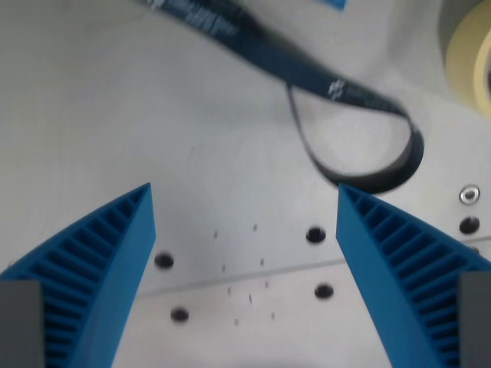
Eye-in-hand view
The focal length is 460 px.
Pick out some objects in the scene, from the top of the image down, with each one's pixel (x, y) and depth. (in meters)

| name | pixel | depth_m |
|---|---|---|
| black lanyard strap | [224, 21] | 0.338 |
| beige tape roll | [468, 62] | 0.325 |
| metal washer | [470, 194] | 0.405 |

